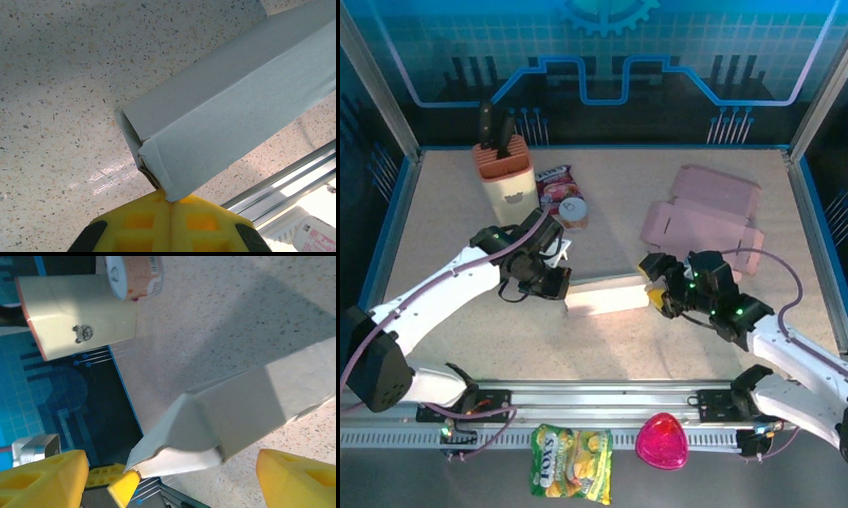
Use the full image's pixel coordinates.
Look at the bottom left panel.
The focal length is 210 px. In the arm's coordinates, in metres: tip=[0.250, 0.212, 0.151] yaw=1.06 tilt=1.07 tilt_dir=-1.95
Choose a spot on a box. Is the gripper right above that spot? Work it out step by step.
Box: pixel (247, 408)
Going straight down, the gripper lands at: (187, 452)
Gap right in the picture ≈ 0.008 m
Gap up in the picture ≈ 0.023 m
Picture right, in the arm's axes = (cos(yaw), sin(yaw)) = (cos(1.06), sin(1.06)) = (0.489, 0.872)
Picture up, in the arm's axes = (-sin(yaw), cos(yaw)) = (-0.872, 0.489)
Move = gap right × picture right + gap up × picture up = 0.008 × (0.489, 0.872) + 0.023 × (-0.872, 0.489) = (-0.016, 0.018) m
Goal = tip + move = (0.250, 0.212) + (-0.016, 0.018) = (0.234, 0.230) m
Distance to move = √((-0.016)² + 0.018²) = 0.024 m
Lined up (within 0.02 m)? 0.024 ≥ 0.02, so no
